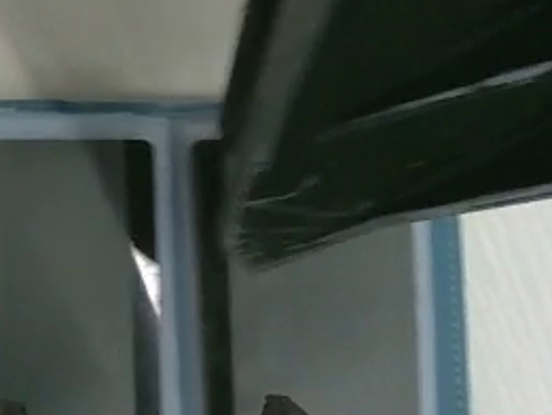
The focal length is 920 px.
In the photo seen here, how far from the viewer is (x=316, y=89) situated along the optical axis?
0.151m

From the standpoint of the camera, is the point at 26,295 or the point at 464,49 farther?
the point at 26,295

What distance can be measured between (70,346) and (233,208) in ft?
0.191

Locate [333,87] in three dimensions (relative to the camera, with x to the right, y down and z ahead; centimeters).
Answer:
(0.8, -1.9, 15.0)

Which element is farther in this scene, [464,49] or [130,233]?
[130,233]

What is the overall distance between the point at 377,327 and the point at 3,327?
9.1 cm

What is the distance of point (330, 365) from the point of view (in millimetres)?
224

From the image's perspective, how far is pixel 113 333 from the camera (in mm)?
205

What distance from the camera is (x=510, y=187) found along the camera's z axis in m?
0.154

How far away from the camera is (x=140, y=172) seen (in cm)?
21.0

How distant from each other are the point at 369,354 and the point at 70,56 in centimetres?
10.2

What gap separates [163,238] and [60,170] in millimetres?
28

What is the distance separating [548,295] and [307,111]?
131mm

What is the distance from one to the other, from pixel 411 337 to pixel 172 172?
0.073 meters

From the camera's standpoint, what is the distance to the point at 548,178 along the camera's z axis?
0.493 ft

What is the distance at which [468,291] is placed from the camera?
9.80 inches

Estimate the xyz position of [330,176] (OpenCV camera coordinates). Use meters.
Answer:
(0.009, -0.005, 0.162)

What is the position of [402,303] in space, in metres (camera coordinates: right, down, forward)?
(0.031, 0.024, 0.231)

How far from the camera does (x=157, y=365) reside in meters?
0.208

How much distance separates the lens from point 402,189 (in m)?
0.163
